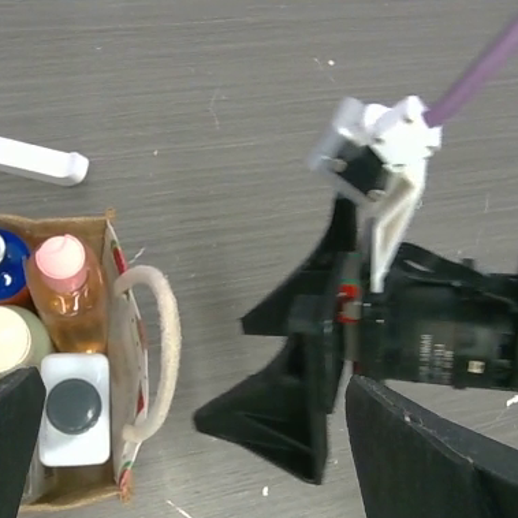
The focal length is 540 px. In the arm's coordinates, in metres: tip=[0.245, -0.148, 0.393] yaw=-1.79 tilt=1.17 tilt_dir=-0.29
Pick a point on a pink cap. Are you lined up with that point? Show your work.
Pink cap: at (59, 259)
Going straight down, the gripper lands at: (142, 438)
Gap right in the picture ≈ -0.058 m
Gap up in the picture ≈ 0.106 m
Picture right, in the arm's axes = (cos(yaw), sin(yaw)) = (cos(-1.79), sin(-1.79)) = (-0.217, -0.976)
Picture up, in the arm's axes = (-sin(yaw), cos(yaw)) = (0.976, -0.217)
Move = gap right · picture right + gap up · picture up = -0.058 · (-0.217, -0.976) + 0.106 · (0.976, -0.217) = (0.116, 0.034) m
Target = tip + move = (0.245, -0.148) + (0.116, 0.034) = (0.361, -0.114) m
Length of the move = √(0.116² + 0.034²) = 0.121 m
Lined up (within 0.02 m)? 0.121 ≥ 0.02, so no
